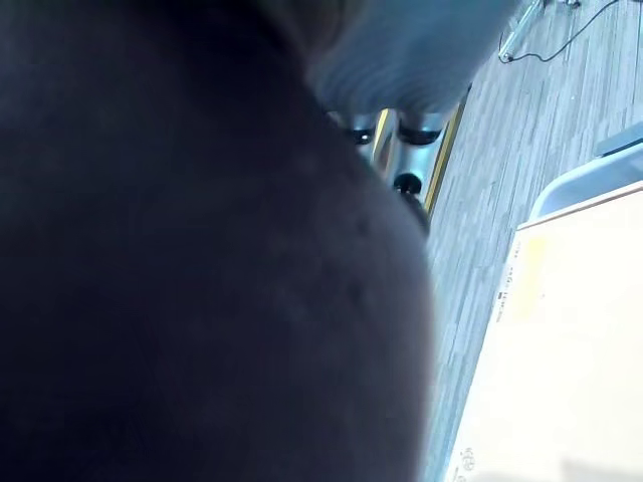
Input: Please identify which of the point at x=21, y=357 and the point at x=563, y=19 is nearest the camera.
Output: point at x=21, y=357
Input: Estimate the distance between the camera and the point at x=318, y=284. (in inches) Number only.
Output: 2.7
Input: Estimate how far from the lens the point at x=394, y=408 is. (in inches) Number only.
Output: 2.7
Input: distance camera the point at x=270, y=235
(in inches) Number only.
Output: 2.7
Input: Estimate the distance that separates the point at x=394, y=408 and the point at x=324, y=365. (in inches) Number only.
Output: 0.8
